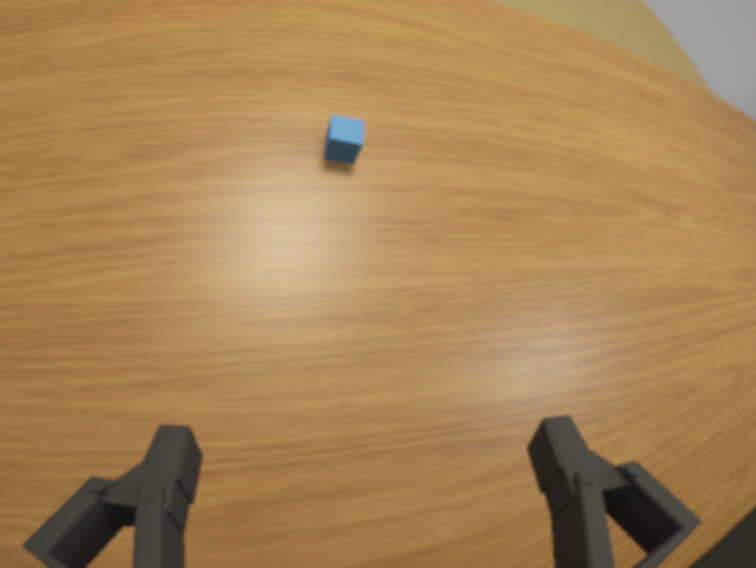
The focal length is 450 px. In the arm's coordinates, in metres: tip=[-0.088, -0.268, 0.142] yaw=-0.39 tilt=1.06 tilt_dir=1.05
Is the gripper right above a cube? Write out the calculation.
Cube: at (343, 140)
Spot straight below the gripper: (291, 453)
Offset right in the image: about 0.031 m
Offset up in the image: about 0.235 m
Image right, in the arm's axes = (cos(yaw), sin(yaw)) = (cos(-0.39), sin(-0.39)) = (0.925, -0.380)
Image up, in the arm's axes = (-sin(yaw), cos(yaw)) = (0.380, 0.925)
Move = offset right * image right + offset up * image up = 0.031 * (0.925, -0.380) + 0.235 * (0.380, 0.925) = (0.118, 0.206) m
New position = tip + move = (-0.088, -0.268) + (0.118, 0.206) = (0.030, -0.062) m
Length of the move = sqrt(0.118^2 + 0.206^2) = 0.237 m
Lined up (within 0.02 m)? 0.237 >= 0.02, so no
